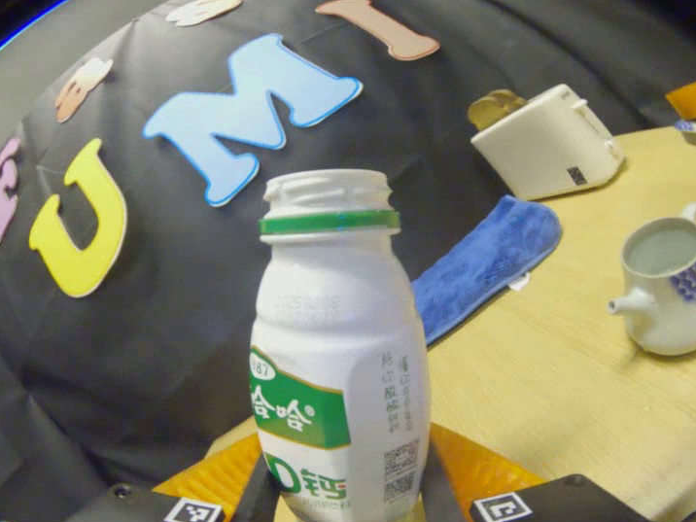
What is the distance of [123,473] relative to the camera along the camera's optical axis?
50.9cm

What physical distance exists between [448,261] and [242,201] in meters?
0.360

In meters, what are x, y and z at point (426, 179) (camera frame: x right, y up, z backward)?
(0.144, 0.174, -0.546)

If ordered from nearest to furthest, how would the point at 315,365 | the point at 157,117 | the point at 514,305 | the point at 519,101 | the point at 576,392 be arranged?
the point at 315,365
the point at 576,392
the point at 514,305
the point at 519,101
the point at 157,117

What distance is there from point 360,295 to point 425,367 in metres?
0.033

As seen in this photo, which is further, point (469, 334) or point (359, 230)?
point (469, 334)

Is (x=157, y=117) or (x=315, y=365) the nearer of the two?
(x=315, y=365)

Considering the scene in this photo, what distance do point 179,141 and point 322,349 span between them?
591 mm

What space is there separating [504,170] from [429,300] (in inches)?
12.88

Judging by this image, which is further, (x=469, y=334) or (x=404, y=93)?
(x=404, y=93)

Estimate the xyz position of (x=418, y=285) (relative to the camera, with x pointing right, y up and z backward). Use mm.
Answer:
(100, -38, -430)

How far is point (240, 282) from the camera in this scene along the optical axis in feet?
1.732

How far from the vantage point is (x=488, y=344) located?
0.266 metres

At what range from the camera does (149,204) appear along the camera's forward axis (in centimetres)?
49.2

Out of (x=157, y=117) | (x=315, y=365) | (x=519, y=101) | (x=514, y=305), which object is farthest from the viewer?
(x=157, y=117)

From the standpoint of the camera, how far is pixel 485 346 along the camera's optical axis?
0.267 metres

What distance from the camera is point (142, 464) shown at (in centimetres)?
51.9

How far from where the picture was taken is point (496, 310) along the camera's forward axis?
30.5cm

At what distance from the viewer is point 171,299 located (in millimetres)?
513

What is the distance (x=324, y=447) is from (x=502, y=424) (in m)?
0.170

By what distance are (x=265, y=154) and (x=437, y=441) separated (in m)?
0.540

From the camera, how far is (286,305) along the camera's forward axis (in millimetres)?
77

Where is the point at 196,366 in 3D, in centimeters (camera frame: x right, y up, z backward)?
(-30.0, -23.1, -52.8)
